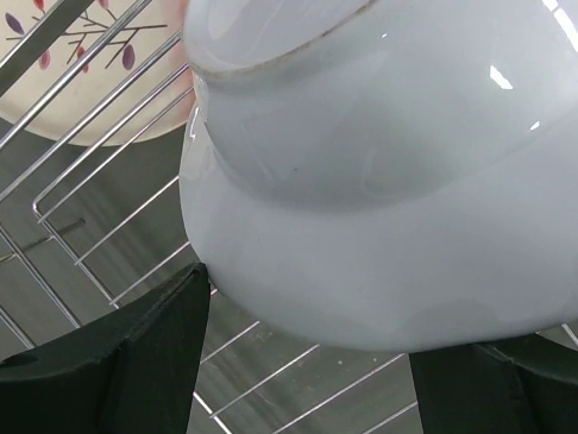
**Question:** How much distance separates the camera from the spot at pixel x=133, y=207?
**Answer:** 11.0 inches

**Question:** Using depth, how far is the white plate near x=438, y=143 from the spot at pixel x=525, y=187?
**Answer:** 0.7 inches

**Question:** Does the white plate near x=438, y=143 appear deeper in the image than the spot at pixel x=178, y=115? (Y/N)
**Answer:** N

**Question:** So is the spot at pixel x=134, y=343 further from the camera than 2 inches, would you say? (Y/N)
**Answer:** Y

**Question:** does the spot at pixel x=327, y=60 sit further than 2 inches away from the lens
(Y/N)
**Answer:** Y

**Question:** I'd like the distance from the camera to the spot at pixel x=525, y=187.
**Answer:** 3.3 inches

**Question:** Could you check if the spot at pixel x=370, y=129 is closer to the camera than 7.6 inches? (Y/N)
**Answer:** Y

**Question:** Roughly how far is the spot at pixel x=504, y=270 from the spot at pixel x=134, y=343 in the actual scene?
**Answer:** 2.8 inches

